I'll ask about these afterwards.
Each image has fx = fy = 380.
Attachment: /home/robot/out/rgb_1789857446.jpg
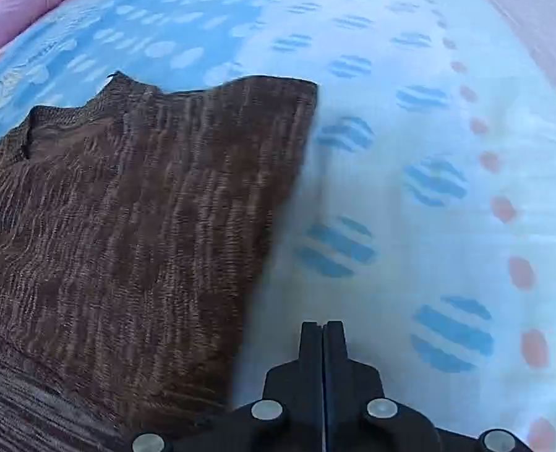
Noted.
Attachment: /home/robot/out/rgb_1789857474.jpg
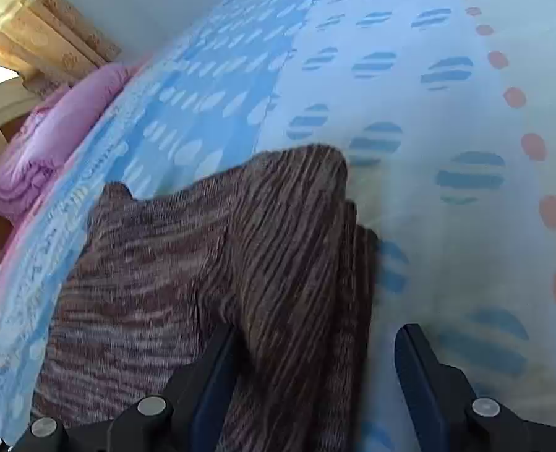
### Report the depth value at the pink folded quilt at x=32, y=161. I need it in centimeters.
87.3 centimetres or so.

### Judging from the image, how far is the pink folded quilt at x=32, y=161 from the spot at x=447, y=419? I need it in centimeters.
approx 109.8 centimetres

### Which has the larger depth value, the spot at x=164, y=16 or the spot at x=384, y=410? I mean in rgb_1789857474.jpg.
I think the spot at x=164, y=16.

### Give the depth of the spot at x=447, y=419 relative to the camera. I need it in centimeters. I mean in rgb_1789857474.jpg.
That's 6.4 centimetres.

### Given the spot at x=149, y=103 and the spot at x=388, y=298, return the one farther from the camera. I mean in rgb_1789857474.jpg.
The spot at x=149, y=103 is deeper.

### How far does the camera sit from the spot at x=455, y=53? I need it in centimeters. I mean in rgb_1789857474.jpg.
Looks like 16.7 centimetres.

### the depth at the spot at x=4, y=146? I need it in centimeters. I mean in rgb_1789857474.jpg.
Roughly 107.6 centimetres from the viewpoint.

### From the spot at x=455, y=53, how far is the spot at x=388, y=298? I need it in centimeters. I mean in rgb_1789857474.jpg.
About 13.6 centimetres, straight-line.

